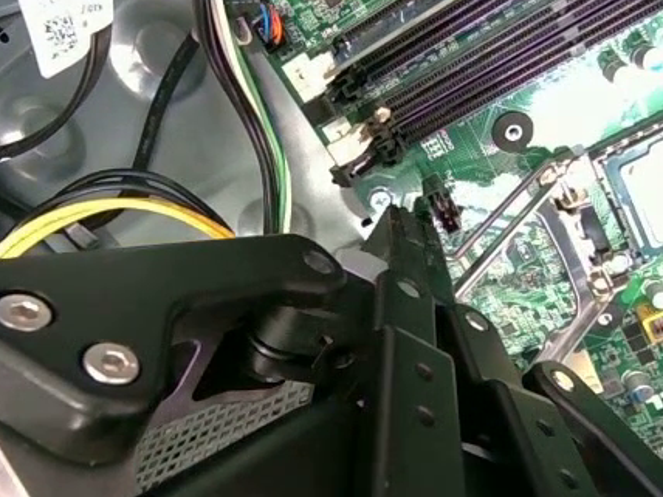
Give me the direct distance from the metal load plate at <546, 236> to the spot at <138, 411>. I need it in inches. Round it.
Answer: 6 in.
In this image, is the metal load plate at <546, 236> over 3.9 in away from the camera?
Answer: Yes.
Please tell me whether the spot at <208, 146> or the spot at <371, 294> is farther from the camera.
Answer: The spot at <208, 146>.
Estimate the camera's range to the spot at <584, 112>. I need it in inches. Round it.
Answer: 7 in.
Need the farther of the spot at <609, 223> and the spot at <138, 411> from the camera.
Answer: The spot at <609, 223>.
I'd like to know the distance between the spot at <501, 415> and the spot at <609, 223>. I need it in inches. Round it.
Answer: 5 in.
